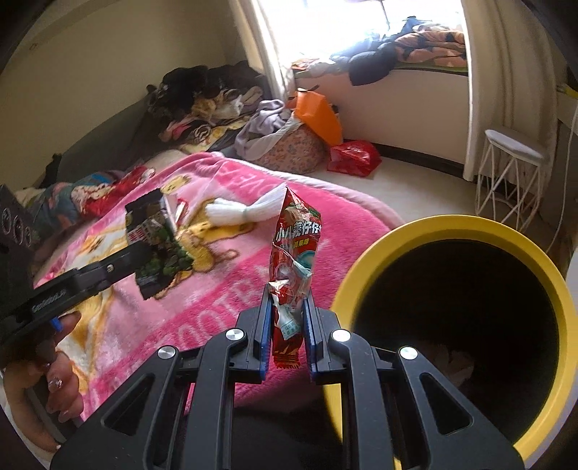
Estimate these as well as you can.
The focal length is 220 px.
Query: Please report the distance between the lens and the surface at [277, 159]. Answer in m.
Result: 1.42 m
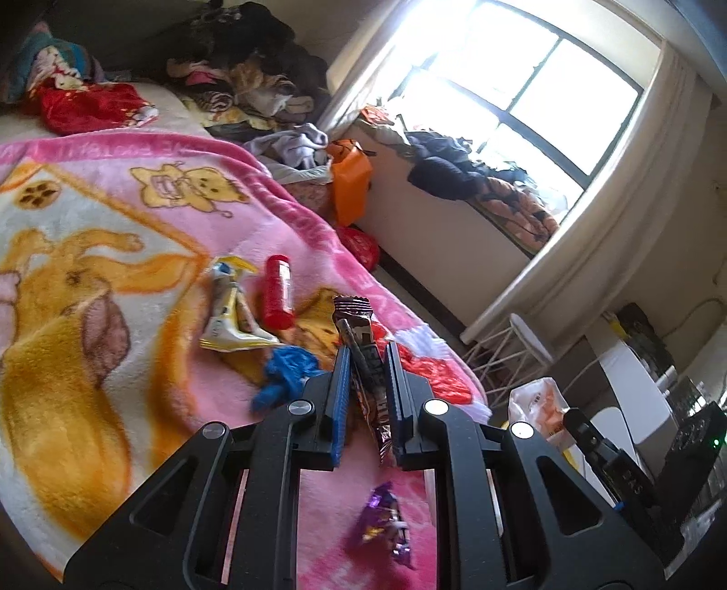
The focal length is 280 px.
Query: Please report the distance between the lens and the surface at [279, 443]. Answer in m.
Result: 0.06 m
